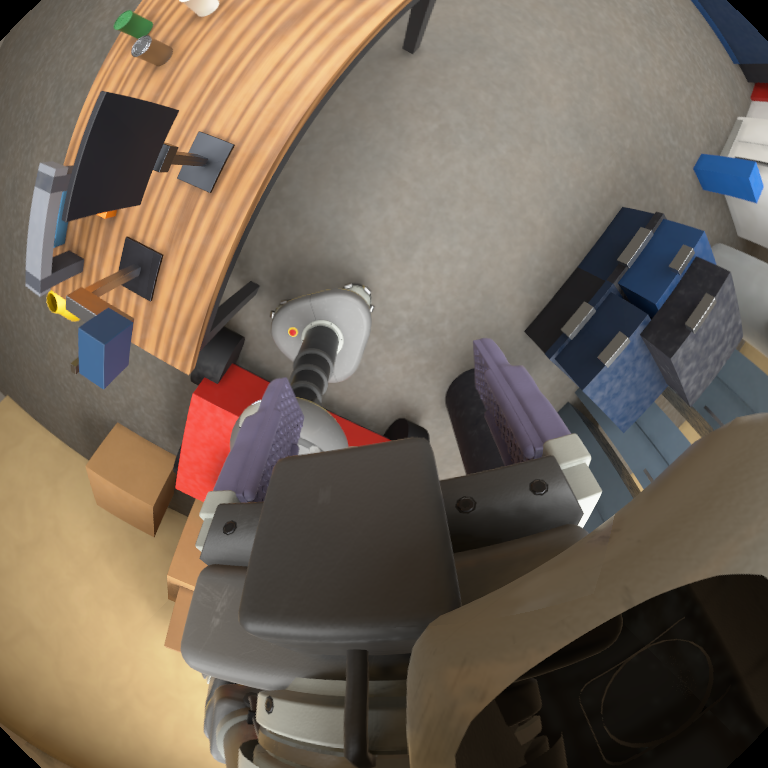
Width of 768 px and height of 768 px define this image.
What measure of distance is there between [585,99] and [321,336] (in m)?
1.920

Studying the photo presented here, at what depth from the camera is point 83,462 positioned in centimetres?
227.7

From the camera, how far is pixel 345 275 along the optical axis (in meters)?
1.501

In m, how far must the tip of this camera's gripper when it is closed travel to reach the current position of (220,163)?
0.784

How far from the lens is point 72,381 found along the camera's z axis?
1.760m

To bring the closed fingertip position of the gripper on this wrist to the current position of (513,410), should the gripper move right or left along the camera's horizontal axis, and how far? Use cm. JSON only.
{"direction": "right", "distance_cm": 4.5}

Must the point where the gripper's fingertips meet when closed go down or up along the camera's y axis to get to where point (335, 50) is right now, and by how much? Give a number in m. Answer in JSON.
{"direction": "up", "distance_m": 0.784}

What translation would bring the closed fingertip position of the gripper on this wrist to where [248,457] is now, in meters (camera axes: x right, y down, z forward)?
(-0.051, 0.029, -0.050)

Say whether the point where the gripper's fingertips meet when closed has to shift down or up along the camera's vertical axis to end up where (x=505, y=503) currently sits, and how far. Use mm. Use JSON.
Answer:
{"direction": "down", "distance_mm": 28}

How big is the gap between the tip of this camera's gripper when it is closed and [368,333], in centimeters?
127.9

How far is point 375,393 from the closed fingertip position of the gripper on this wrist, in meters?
1.759

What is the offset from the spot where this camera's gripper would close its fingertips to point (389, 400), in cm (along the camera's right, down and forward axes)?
(3.5, 10.5, 179.1)

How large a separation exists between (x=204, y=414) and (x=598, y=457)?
226.6 centimetres

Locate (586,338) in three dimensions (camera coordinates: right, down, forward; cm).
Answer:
(95.9, -21.5, 124.2)

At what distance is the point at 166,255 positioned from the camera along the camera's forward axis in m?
0.680

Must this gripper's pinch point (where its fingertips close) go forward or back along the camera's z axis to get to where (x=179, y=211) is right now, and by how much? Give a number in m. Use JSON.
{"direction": "forward", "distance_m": 0.459}

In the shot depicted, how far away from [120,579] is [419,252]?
3.759 meters

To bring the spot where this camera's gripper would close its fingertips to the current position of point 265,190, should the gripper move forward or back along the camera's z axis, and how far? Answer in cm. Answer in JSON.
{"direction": "forward", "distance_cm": 55.6}

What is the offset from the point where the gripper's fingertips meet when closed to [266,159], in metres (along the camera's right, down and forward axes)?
(-0.283, -0.541, 0.417)

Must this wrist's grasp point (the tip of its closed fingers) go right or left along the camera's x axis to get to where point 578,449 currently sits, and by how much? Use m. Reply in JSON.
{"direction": "right", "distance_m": 0.058}
